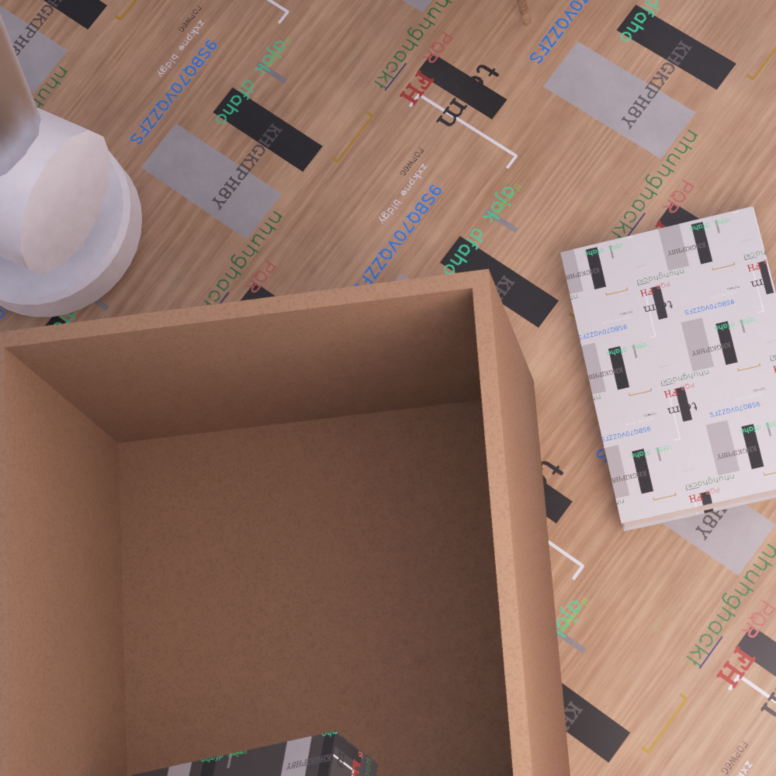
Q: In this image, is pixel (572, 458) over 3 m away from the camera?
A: nope
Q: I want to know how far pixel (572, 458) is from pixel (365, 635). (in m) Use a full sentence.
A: The vector from pixel (572, 458) to pixel (365, 635) has a length of 0.18 m.
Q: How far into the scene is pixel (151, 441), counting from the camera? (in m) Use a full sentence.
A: Relative to the camera, pixel (151, 441) sits at a depth of 1.40 m.
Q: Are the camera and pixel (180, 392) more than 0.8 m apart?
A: yep
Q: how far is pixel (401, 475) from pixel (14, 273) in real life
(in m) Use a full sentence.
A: A straight line from pixel (14, 273) to pixel (401, 475) would be 0.31 m long.
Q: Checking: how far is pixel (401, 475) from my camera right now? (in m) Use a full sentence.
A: As far as I can tell, pixel (401, 475) is 1.36 m from the camera.
